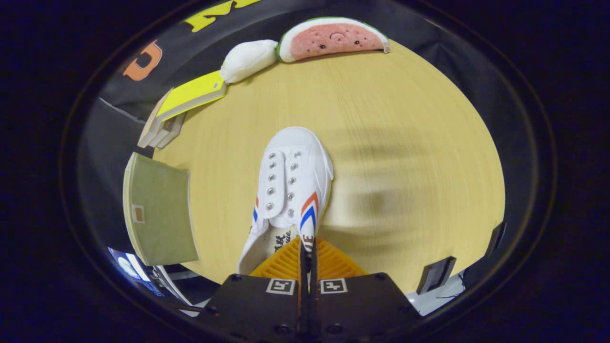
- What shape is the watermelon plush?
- It is shaped like a half-round slice.
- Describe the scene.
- A fisheye view from a gripper shows a light wood-look table with a lace-less sneaker lying in front of the gripper's fingers. Several items sit around the table's edge, including a fruit-slice plush, a soft-looking pale object and a box-like item. Dark material with bright lettering is visible beyond the table.
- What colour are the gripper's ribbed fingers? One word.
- Orange
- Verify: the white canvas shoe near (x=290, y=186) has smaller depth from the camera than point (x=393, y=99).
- yep
